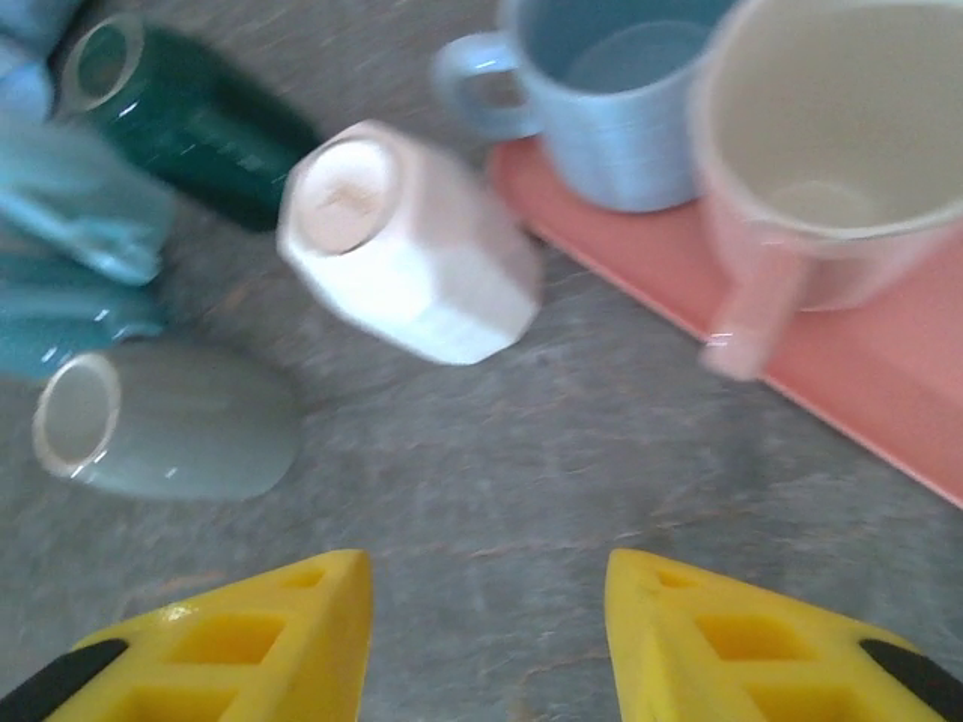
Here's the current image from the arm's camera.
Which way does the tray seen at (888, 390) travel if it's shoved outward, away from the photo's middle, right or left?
right
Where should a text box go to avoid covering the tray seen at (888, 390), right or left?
left
